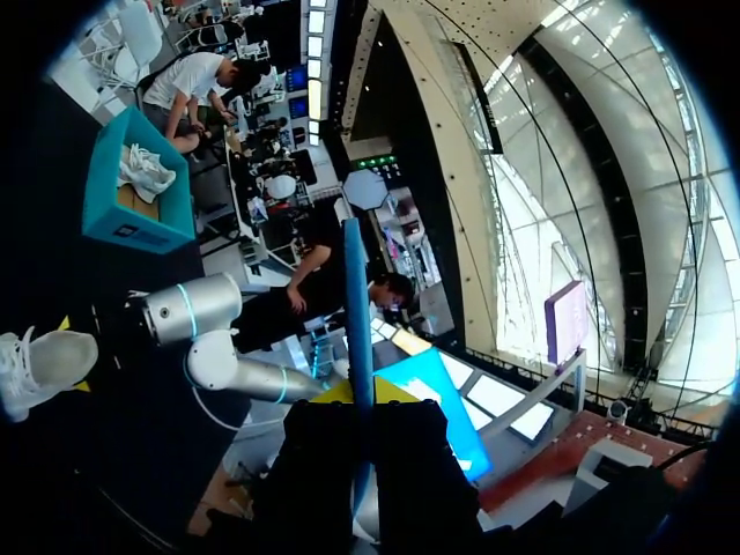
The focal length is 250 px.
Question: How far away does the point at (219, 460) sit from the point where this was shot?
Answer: approx. 0.47 m

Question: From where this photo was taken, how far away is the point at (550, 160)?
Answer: approx. 3.25 m

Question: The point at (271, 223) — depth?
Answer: approx. 5.40 m

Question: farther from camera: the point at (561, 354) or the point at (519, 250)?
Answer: the point at (519, 250)

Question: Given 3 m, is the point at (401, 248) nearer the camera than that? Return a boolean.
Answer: false

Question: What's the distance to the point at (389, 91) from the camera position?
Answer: approx. 5.31 m

